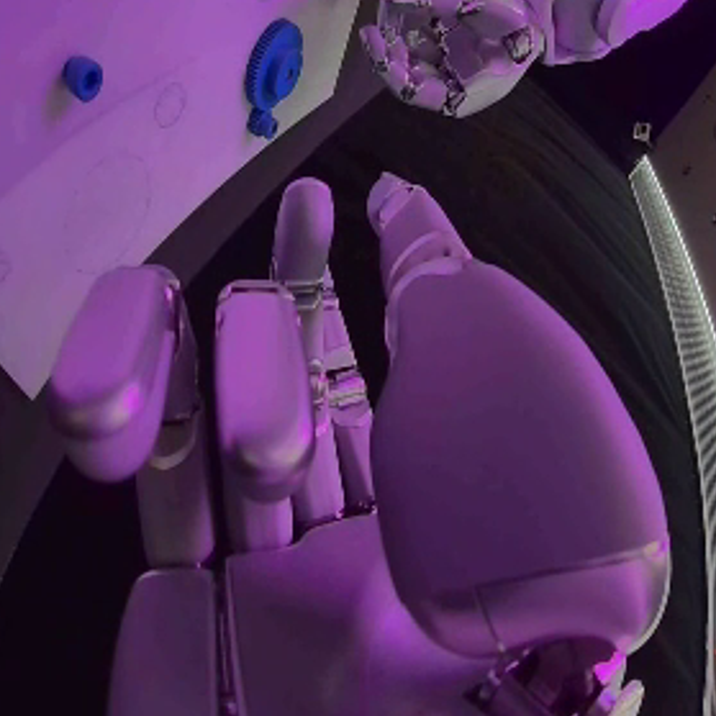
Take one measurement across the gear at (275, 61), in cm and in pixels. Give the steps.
Real span ≈ 6.1 cm
Endpoints: (259, 112), (289, 22)
Apparent span = sqrt((289 - 259)^2 + (112 - 22)^2) = 95 px
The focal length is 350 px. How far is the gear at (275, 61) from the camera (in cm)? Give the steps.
Distance = focal length * real span / apparent span = 350 * 6.1 / 95 = 22.5 cm
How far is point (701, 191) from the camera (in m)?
1.658
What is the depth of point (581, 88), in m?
2.237
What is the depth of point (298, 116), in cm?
34.9
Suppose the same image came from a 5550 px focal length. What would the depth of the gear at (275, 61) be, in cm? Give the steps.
Distance = focal length * real span / apparent span = 5550 * 6.1 / 95 = 356.4 cm
